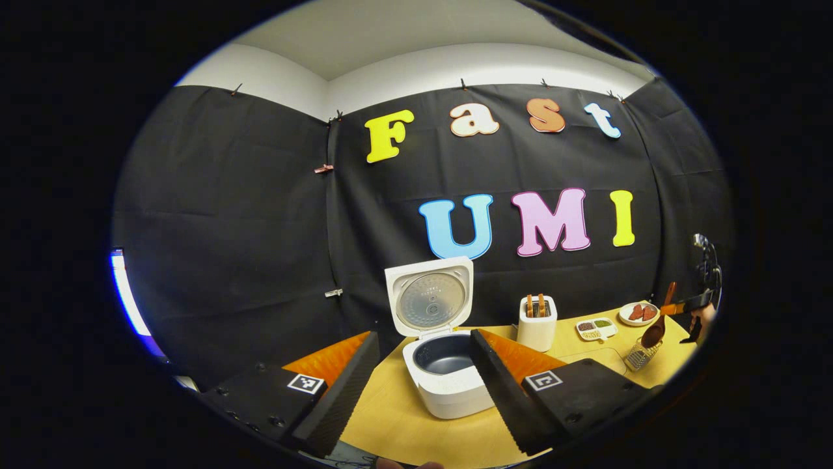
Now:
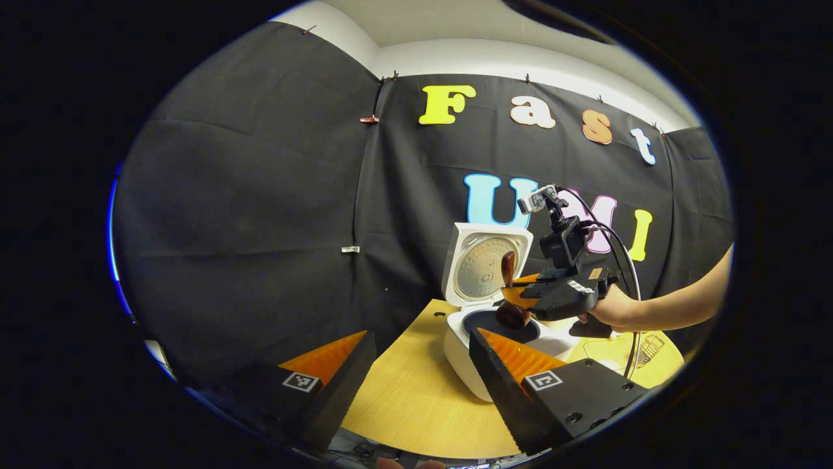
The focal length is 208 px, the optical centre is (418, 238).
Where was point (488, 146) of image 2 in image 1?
[435, 170]
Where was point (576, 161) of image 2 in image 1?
[529, 160]
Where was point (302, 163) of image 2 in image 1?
[270, 227]
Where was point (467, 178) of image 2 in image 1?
[421, 208]
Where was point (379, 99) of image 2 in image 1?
[329, 145]
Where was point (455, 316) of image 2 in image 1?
[410, 346]
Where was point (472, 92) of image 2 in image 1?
[410, 116]
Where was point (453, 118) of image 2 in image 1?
[397, 150]
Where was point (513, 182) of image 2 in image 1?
[466, 201]
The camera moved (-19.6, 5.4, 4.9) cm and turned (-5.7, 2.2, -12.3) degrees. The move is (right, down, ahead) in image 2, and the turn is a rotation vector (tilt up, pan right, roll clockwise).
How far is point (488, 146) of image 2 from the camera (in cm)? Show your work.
Same point in image 1: (435, 170)
Lens distortion: too large to triangulate
Estimated depth ≈ 84.7 cm
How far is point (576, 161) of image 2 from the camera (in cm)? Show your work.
Same point in image 1: (529, 160)
Lens distortion: too large to triangulate
Estimated depth ≈ 71.3 cm
